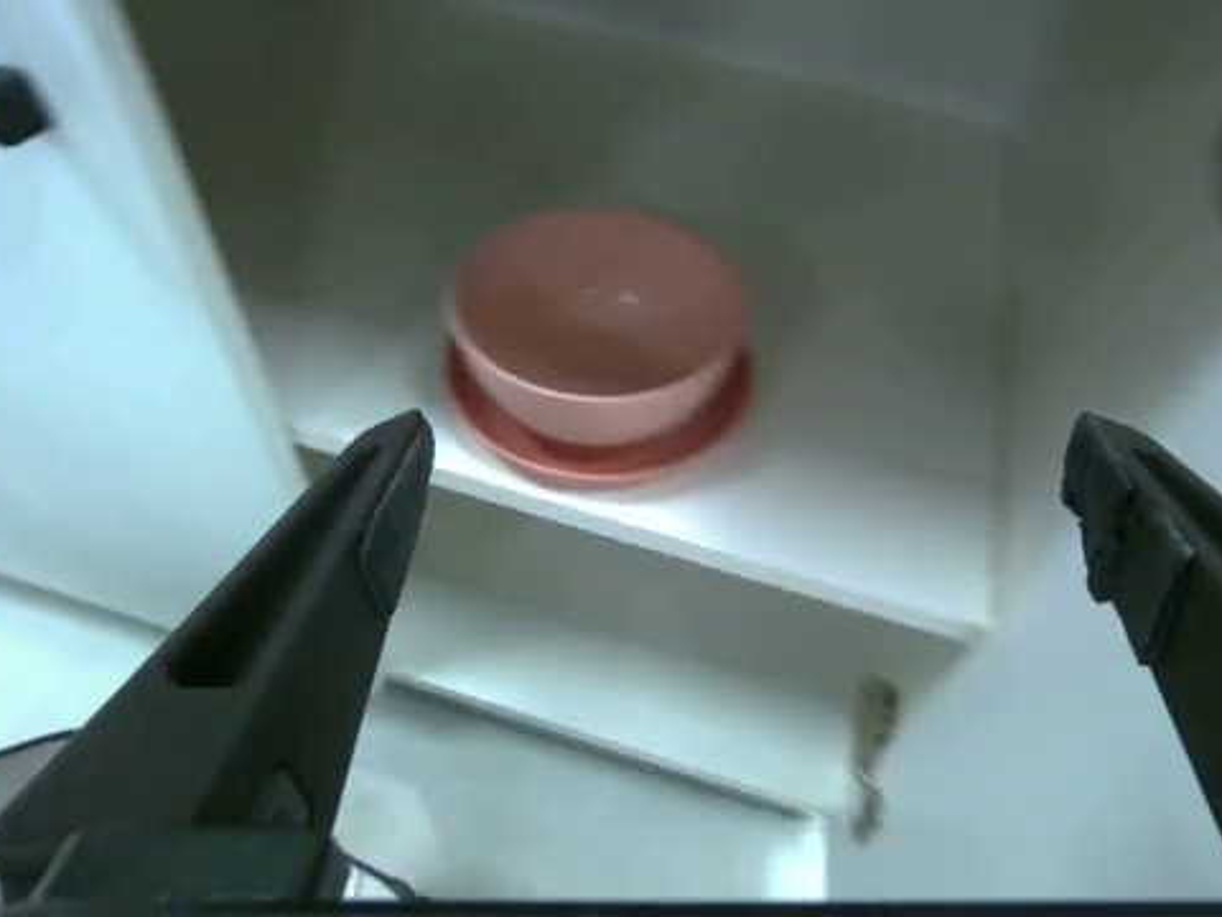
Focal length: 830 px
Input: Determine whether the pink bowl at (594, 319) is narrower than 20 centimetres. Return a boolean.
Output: true
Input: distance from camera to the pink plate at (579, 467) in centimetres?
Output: 40.2
